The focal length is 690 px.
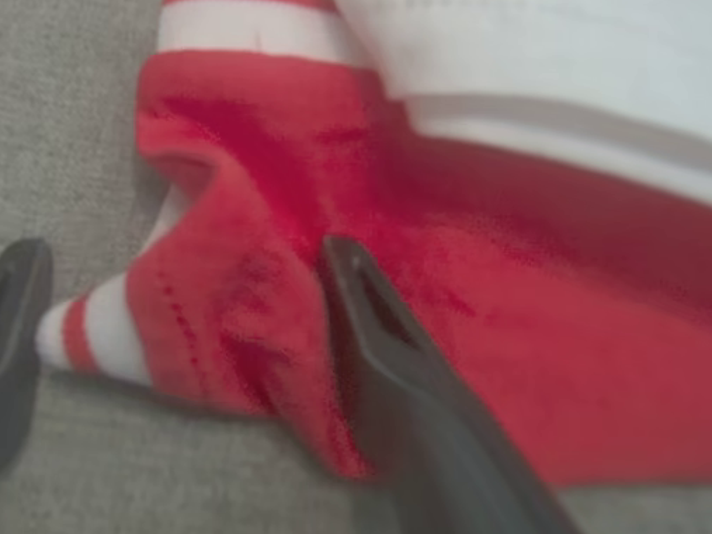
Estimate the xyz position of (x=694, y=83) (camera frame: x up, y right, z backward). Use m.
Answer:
(0.023, 0.041, -0.094)

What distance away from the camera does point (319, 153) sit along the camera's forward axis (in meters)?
0.103

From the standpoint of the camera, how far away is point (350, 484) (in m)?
0.095

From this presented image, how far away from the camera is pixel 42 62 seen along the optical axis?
0.363 feet

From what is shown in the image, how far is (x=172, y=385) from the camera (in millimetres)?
88

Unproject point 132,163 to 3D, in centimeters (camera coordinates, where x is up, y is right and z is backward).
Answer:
(1.7, -3.6, -10.7)

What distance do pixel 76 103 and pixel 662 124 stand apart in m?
0.085

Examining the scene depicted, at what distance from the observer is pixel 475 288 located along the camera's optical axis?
0.356 ft

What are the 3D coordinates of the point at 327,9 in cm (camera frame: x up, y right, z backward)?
(4.0, -0.4, -10.5)

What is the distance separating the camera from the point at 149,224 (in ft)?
0.336

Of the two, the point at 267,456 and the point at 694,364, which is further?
the point at 694,364

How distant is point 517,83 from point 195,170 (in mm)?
44

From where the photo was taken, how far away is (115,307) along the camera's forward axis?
0.279ft

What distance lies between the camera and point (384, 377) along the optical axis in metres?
0.084

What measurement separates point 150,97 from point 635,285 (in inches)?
3.12

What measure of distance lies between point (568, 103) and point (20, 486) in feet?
0.267

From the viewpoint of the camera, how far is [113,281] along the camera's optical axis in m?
0.087

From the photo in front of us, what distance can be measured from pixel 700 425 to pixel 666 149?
4.3cm

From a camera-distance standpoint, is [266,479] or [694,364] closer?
[266,479]

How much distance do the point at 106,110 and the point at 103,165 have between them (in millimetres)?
12
